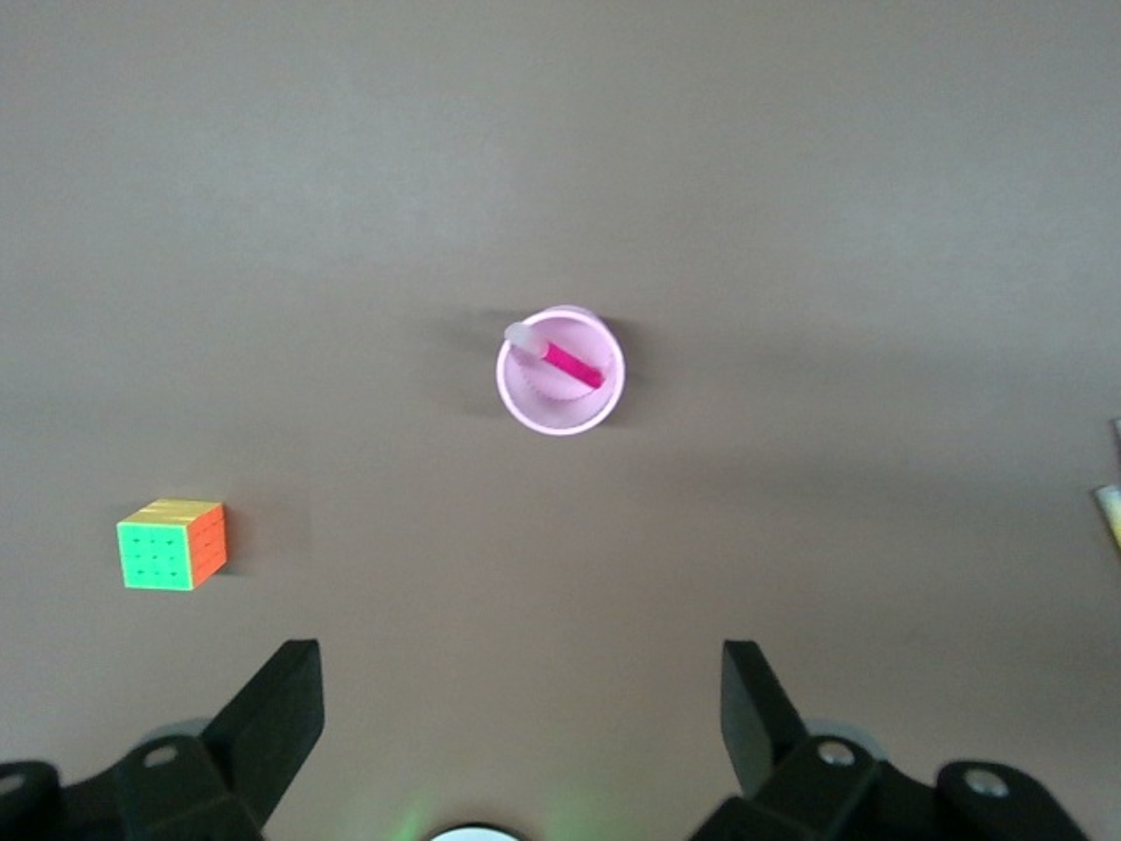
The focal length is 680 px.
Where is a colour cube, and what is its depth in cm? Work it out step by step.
Pixel: (172, 545)
Edge pixels: (173, 500), (173, 591)
Size in the image = 591 − 500 = 91 px
Physical size ≈ 8.1 cm
Distance = focal length × physical size / size in the image = 680 × 8.1 / 91 = 60.5 cm
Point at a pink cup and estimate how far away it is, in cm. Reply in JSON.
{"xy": [528, 409], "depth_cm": 51.8}
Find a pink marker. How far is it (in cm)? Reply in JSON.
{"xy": [570, 367], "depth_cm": 52.2}
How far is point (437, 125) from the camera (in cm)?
53.6
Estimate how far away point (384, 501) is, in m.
0.61
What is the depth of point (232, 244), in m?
0.56
